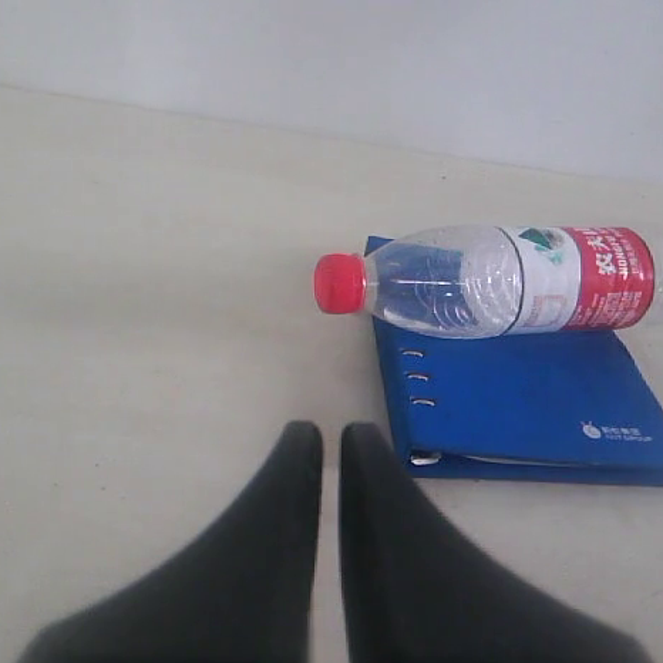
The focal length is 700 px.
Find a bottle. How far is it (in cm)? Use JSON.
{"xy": [464, 280], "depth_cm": 32.6}
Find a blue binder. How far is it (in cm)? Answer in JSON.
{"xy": [527, 406], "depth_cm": 37.0}
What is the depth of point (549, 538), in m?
0.322
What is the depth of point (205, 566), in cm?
7.7
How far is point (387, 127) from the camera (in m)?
0.656
